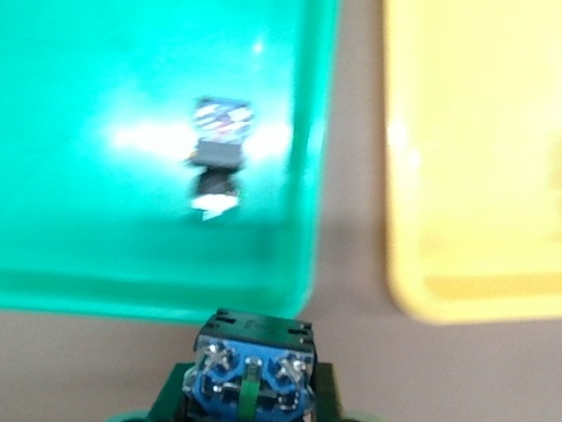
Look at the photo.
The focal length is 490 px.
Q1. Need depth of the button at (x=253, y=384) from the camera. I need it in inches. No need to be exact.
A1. 5 inches.

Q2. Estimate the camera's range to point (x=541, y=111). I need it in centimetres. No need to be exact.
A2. 34 centimetres.

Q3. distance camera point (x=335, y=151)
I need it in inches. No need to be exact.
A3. 13 inches.

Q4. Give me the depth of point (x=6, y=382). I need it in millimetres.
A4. 322 millimetres.

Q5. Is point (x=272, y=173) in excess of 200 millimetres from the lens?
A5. Yes.

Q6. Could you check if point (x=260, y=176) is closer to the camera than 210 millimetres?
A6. No.

